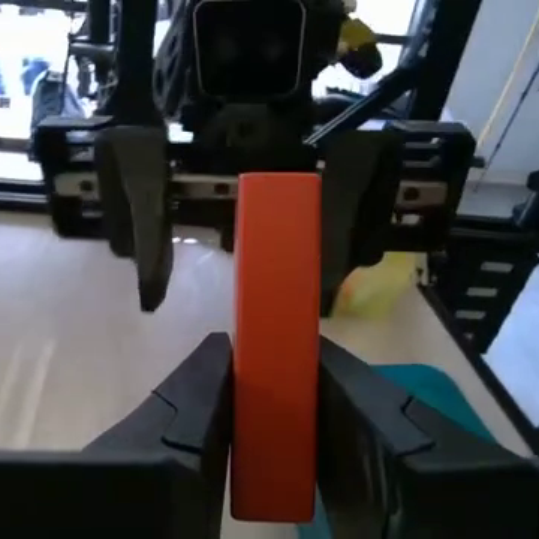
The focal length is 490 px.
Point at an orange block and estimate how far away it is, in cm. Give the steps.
Location: (280, 196)
Opposite edges: (235, 346), (317, 348)
Size in pixels = √((317 − 235)² + (348 − 346)²) = 82 px
True size ≈ 1.4 cm
Depth = focal length × true size / size in pixels = 490 × 1.4 / 82 = 8.4 cm
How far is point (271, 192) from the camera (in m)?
0.090
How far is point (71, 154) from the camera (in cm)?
21.4
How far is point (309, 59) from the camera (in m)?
0.199
